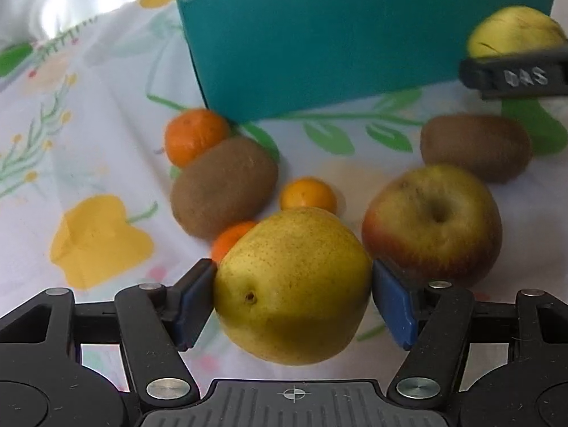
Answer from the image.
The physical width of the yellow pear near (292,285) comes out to 2 in.
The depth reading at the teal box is 10 in.
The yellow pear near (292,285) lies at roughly 5 in from the camera.
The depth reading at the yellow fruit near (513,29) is 8 in.
